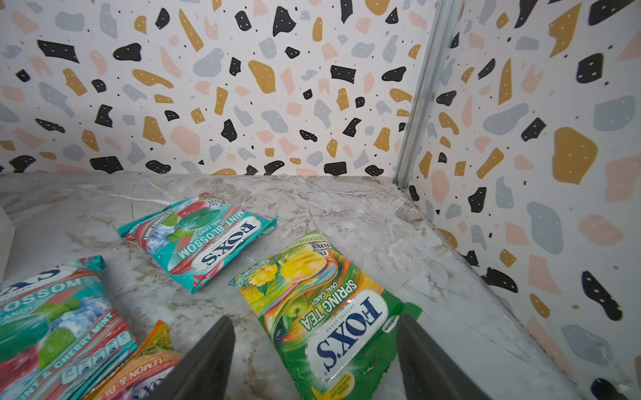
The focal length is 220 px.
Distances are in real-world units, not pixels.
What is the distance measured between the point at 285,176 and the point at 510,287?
1.386 ft

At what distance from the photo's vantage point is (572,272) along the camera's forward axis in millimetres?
252

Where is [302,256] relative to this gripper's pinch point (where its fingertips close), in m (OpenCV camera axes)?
(-0.014, 0.012, 0.164)

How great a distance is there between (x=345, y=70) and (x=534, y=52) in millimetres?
283

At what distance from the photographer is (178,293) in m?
0.245

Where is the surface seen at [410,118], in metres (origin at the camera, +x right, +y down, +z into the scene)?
(0.212, -0.170, 0.503)

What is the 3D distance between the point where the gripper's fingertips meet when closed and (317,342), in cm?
12.5

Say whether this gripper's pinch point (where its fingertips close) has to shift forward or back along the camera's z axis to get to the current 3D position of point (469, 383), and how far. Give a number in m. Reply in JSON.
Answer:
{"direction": "back", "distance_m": 0.039}

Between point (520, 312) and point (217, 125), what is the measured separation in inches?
23.09

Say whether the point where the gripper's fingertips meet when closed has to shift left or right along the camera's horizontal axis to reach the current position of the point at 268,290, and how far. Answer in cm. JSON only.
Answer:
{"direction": "left", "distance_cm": 4.7}

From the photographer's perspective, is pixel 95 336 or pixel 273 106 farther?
pixel 273 106

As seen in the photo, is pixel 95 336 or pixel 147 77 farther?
pixel 147 77

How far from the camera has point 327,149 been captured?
20.61 inches

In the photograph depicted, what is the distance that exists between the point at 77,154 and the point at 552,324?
83.1 cm

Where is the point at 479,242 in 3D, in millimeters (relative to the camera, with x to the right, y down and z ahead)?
(268, 67, 366)

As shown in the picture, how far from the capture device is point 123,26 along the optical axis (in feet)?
1.234

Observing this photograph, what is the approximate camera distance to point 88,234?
308mm

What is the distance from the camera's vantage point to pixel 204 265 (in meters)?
0.251

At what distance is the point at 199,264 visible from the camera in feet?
0.832

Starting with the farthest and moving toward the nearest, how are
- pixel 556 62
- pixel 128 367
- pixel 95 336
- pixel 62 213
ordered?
pixel 62 213, pixel 556 62, pixel 95 336, pixel 128 367

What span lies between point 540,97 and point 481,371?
311mm

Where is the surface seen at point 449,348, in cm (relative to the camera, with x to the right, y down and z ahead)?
(13.1, 13.7, 21.9)

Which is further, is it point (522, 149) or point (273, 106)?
point (273, 106)

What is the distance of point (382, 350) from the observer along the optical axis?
199mm

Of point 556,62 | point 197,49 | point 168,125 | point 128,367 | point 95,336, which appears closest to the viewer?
point 128,367

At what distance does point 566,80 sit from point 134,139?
2.279 feet

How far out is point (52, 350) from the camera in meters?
0.174
